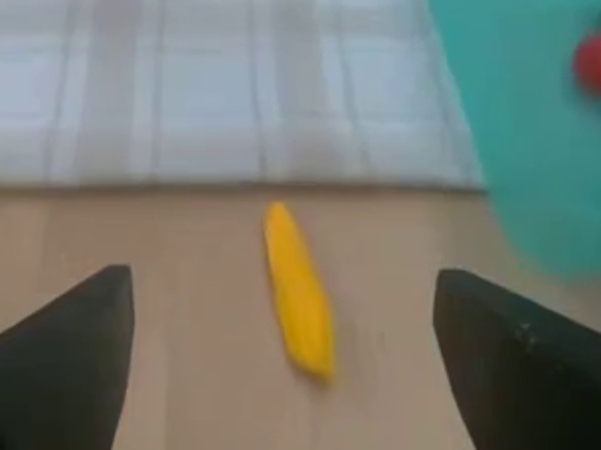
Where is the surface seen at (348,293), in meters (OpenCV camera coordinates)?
(0.016, 0.024, 0.232)

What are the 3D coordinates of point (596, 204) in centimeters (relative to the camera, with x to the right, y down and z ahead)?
(8.5, -0.6, 19.7)

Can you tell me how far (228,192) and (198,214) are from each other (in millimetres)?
15

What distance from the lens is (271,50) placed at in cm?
27.6

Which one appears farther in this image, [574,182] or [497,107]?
[497,107]

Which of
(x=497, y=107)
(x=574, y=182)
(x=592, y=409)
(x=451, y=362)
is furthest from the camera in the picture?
(x=497, y=107)

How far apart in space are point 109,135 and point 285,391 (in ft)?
0.382

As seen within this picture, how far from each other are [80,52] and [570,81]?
8.33 inches

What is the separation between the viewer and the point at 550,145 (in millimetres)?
205

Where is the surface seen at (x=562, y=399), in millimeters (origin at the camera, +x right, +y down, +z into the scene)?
(29, 20, 78)

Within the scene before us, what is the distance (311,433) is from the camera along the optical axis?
20.7cm

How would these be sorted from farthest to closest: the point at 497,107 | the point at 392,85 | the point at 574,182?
the point at 392,85, the point at 497,107, the point at 574,182

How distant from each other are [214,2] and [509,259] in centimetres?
16.6

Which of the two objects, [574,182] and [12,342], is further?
[574,182]

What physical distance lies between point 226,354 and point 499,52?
142 millimetres

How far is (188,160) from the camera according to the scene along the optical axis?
0.241m

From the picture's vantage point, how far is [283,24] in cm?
28.5

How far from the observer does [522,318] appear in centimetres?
8.9

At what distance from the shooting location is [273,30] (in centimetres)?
28.2

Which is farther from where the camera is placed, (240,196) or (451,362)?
(240,196)

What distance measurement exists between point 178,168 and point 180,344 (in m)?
0.067

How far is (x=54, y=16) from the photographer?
0.270 m

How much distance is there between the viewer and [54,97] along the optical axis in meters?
0.247
